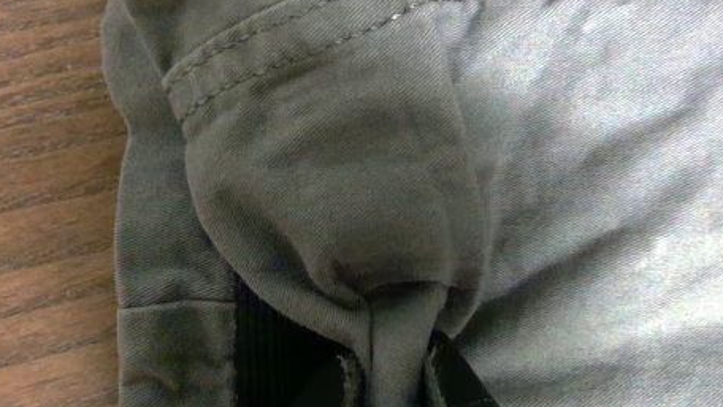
Query: How far does the grey cloth @ 390,174 lie from the point of view of this shot?
(A) 20.1 centimeters
(B) 11.1 centimeters
(C) 36.2 centimeters
Result: B
Query: depth of the point at 608,390
(A) 11.8 centimeters
(B) 5.9 centimeters
(C) 23.6 centimeters
(D) 47.4 centimeters
Result: A
Query: How much distance lies between the grey cloth @ 390,174 and the point at 608,390, point to point?
(A) 12.4 centimeters
(B) 4.1 centimeters
(C) 7.1 centimeters
Result: C
Query: Depth reading at the point at 665,255?
(A) 19.5 centimeters
(B) 11.8 centimeters
(C) 4.4 centimeters
(D) 7.2 centimeters
Result: B
Query: the depth at the point at 26,75?
(A) 11.6 centimeters
(B) 19.6 centimeters
Result: A
Query: From the camera's point of view, is the point at 462,349 more than 24 centimeters away?
(A) Yes
(B) No
Result: B
